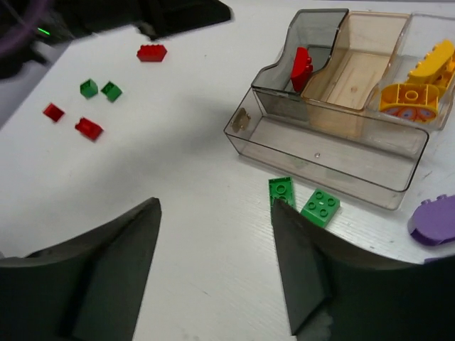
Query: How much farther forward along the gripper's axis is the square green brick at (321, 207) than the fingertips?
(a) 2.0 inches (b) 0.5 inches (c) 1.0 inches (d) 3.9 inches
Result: d
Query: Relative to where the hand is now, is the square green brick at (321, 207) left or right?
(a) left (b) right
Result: b
